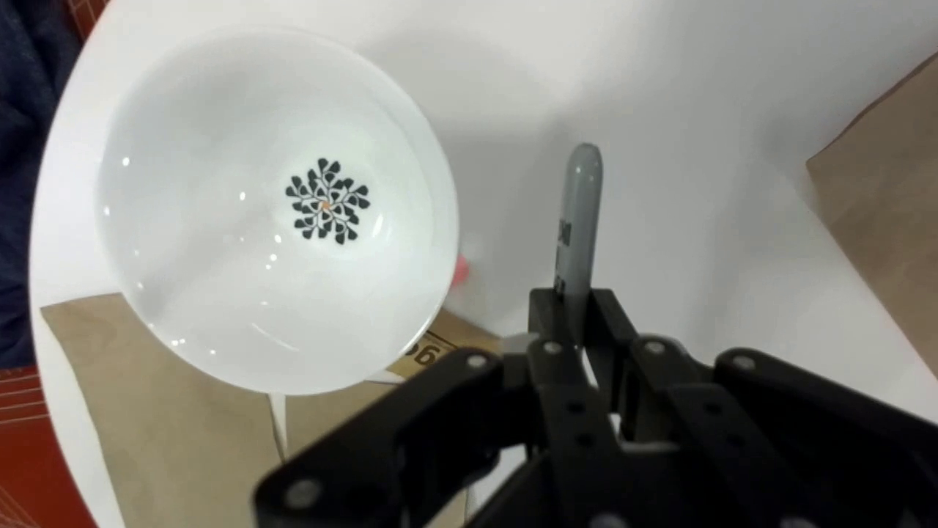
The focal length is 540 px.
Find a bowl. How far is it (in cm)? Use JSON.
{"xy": [242, 293], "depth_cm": 25.7}
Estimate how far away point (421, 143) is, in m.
0.207
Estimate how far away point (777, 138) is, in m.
0.255
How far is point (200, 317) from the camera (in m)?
0.239
